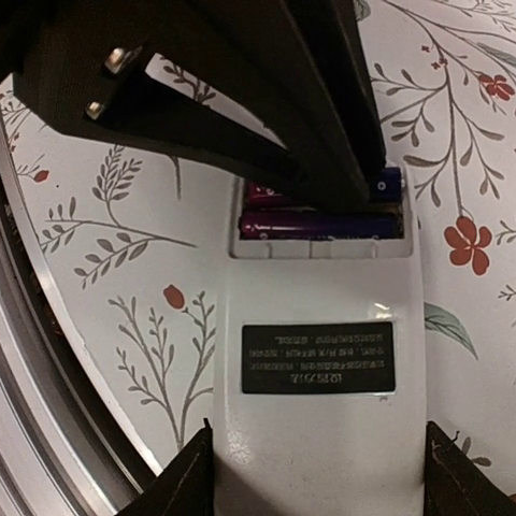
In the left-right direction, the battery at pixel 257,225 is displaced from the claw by 0.6 inches to the left.
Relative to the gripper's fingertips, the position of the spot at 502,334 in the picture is higher.
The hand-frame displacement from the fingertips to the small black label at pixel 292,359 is 0.2 inches to the left, 1.1 inches up and 0.2 inches forward.
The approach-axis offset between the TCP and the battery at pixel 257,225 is 1.2 inches.
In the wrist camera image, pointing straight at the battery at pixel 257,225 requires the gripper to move up.
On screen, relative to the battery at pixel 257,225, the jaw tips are lower.
